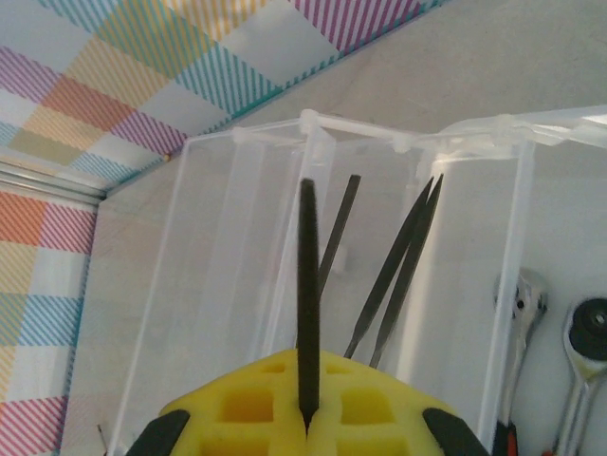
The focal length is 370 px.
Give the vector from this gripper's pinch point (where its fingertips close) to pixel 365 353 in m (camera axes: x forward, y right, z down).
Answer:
(0.097, 0.032, 0.028)

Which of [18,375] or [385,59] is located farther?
[18,375]

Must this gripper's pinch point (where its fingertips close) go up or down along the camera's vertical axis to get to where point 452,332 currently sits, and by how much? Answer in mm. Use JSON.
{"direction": "down", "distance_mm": 31}

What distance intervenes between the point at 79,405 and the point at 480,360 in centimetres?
62.2

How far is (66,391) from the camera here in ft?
2.20

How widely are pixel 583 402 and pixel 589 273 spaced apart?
0.07 meters

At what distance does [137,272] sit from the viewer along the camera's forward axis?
550 millimetres

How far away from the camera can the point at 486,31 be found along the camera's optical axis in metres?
0.27

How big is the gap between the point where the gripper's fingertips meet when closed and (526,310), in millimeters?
161

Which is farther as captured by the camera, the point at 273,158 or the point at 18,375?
the point at 18,375

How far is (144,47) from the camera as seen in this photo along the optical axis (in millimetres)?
379

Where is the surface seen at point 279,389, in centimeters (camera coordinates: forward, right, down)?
(7.0, -0.4, 3.0)

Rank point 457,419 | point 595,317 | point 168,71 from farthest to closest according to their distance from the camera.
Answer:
point 168,71
point 595,317
point 457,419

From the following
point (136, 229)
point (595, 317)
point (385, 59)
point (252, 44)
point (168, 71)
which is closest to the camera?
point (595, 317)

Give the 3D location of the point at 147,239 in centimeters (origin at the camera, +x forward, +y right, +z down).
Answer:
(55.1, -22.5, 1.6)

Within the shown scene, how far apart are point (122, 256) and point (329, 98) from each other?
0.43 metres

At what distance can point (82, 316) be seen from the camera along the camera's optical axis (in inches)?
25.94

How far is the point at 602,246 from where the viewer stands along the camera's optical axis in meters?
0.20

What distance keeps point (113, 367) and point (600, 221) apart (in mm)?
584

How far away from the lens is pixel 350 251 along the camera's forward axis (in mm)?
304

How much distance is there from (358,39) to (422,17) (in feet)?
0.22

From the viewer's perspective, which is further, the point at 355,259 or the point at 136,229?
the point at 136,229

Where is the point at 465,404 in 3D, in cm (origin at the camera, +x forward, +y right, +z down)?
(22.2, 10.0, 10.5)

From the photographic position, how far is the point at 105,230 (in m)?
0.67

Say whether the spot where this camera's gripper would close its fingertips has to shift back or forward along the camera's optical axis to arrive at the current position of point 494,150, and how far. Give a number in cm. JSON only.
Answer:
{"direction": "forward", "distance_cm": 7.8}

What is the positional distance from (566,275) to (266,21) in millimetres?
314

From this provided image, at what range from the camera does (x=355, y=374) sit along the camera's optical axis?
0.07 meters
